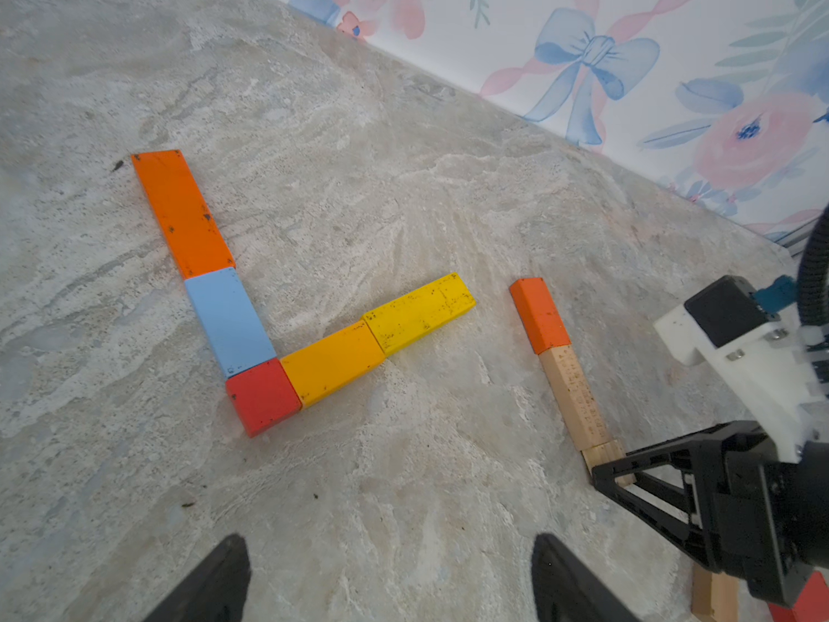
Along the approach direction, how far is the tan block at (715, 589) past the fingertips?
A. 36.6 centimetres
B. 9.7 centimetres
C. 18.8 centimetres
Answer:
B. 9.7 centimetres
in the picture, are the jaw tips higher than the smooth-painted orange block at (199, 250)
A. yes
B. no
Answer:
B. no
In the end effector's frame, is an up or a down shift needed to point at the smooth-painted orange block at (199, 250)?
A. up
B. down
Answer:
A. up
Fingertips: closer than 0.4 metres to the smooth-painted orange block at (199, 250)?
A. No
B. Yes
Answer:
B. Yes
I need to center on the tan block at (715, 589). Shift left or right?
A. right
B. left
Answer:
A. right
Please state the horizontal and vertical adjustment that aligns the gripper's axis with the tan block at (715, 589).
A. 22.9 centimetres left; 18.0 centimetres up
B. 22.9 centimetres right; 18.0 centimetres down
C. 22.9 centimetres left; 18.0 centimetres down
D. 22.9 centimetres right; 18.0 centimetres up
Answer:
B. 22.9 centimetres right; 18.0 centimetres down
